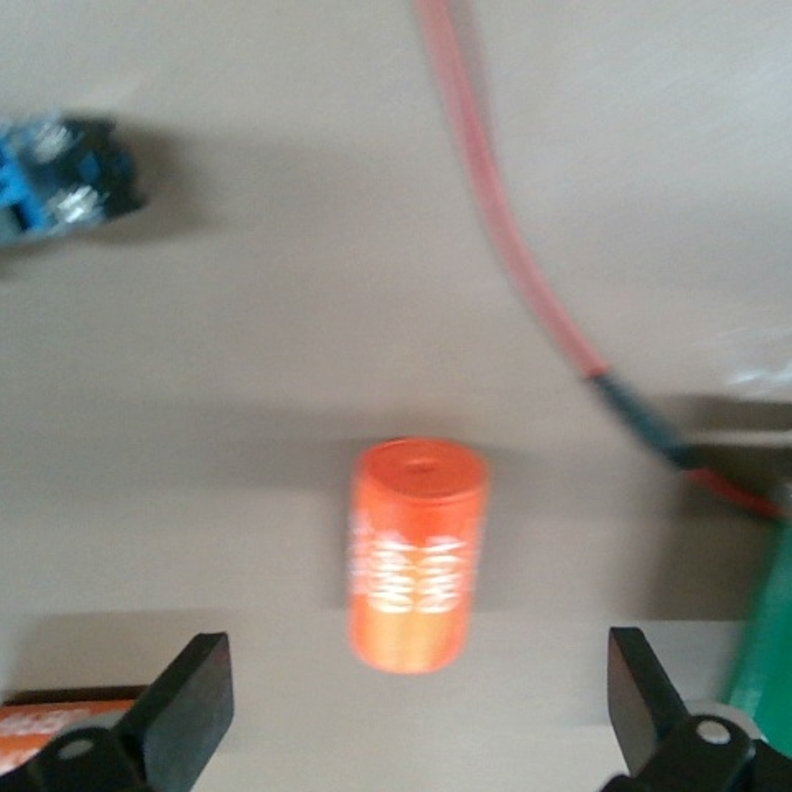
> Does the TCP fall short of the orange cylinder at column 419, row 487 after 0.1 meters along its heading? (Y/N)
N
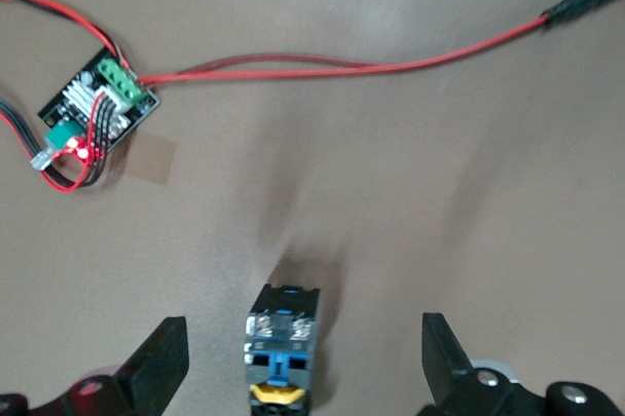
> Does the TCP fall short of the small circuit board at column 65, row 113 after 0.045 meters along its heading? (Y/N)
N
